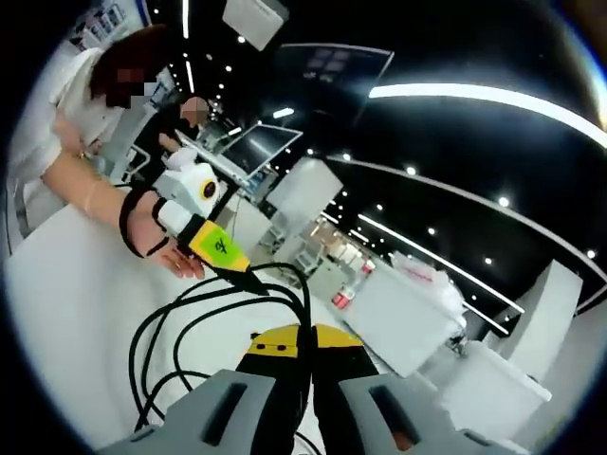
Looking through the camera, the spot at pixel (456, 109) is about 149.3 cm away.
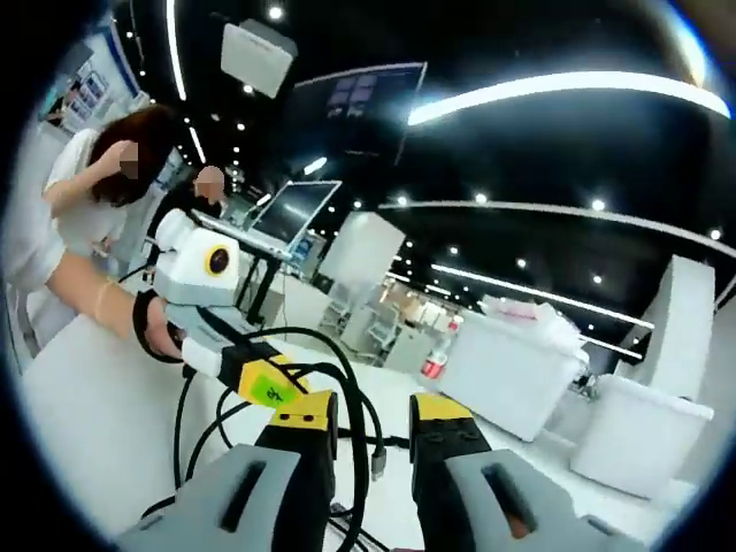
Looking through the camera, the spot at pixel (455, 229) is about 427.7 cm away.
